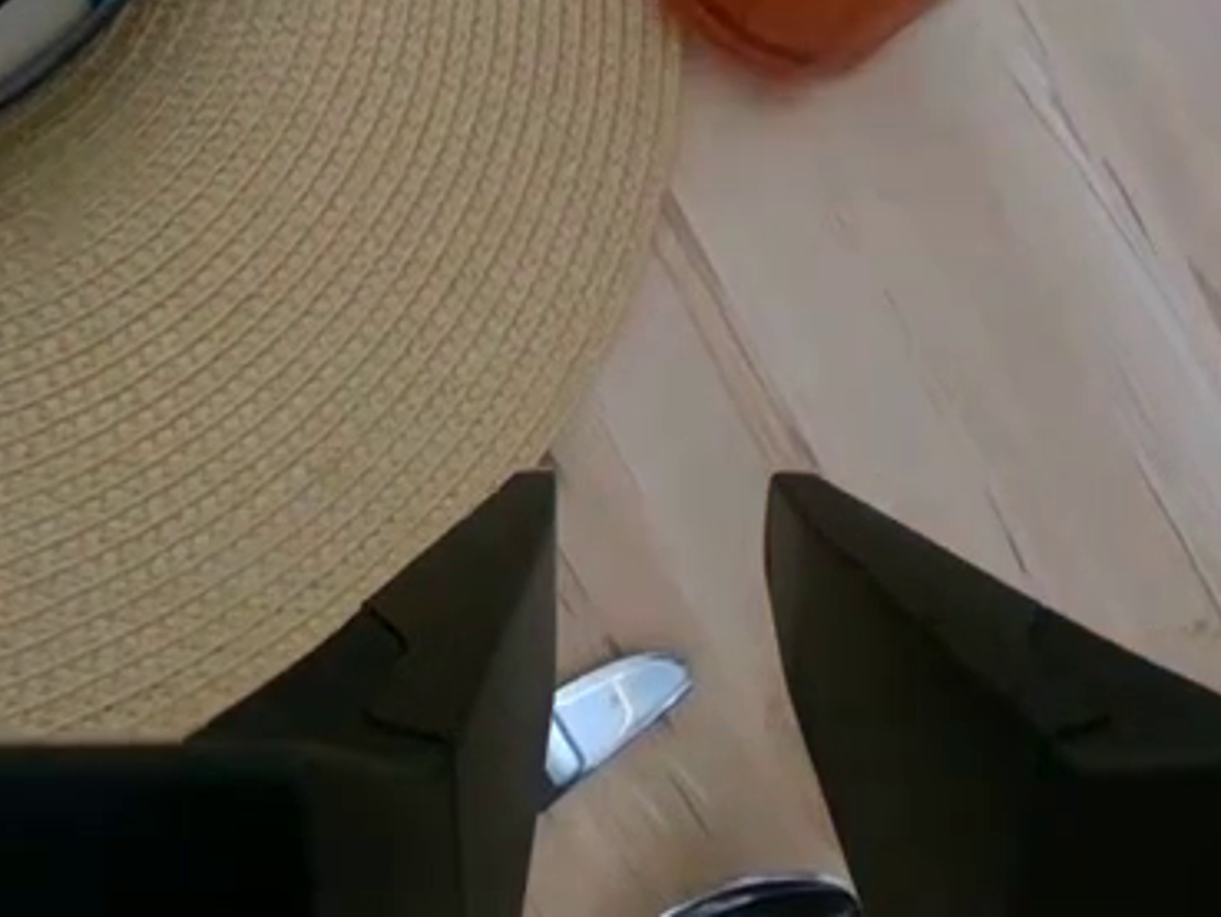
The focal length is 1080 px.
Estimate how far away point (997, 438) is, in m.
0.27
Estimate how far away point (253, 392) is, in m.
0.21
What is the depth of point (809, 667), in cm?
9.3
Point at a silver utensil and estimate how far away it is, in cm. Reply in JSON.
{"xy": [620, 710], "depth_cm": 22.4}
